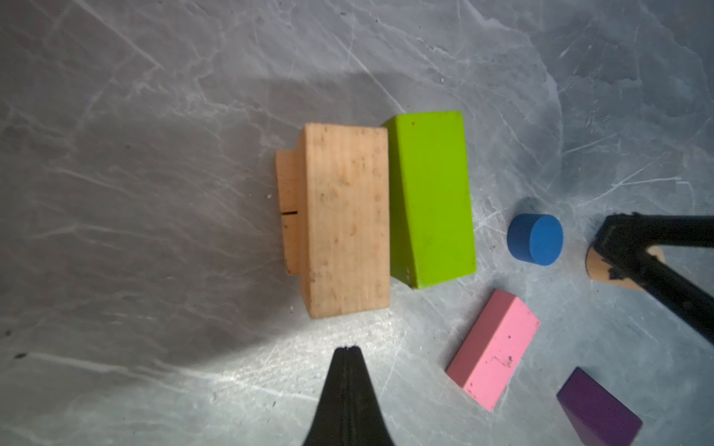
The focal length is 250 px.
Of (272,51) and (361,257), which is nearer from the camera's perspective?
(361,257)

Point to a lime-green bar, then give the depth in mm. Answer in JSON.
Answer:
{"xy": [432, 197], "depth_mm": 94}

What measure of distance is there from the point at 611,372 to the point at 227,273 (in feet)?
1.00

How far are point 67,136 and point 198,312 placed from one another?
0.265ft

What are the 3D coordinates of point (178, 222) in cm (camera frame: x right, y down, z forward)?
(-7.3, 0.1, 10.7)

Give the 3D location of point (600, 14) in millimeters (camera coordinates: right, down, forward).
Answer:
(186, -140, 184)

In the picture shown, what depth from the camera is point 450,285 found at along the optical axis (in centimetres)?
15.3

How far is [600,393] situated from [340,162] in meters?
0.25

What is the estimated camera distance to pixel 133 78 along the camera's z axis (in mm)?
100

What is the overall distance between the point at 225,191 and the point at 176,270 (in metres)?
0.04

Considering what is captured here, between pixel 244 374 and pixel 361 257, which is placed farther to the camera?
pixel 244 374

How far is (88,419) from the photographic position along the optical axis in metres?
0.10

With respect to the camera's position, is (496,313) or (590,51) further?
(590,51)

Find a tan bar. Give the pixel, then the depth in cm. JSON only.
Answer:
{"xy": [346, 220], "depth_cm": 8.4}

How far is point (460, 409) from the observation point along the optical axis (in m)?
0.16

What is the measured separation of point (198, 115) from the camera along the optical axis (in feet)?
0.35

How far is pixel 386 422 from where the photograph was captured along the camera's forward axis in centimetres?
14.3

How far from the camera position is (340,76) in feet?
0.41

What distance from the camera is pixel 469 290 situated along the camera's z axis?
157 mm
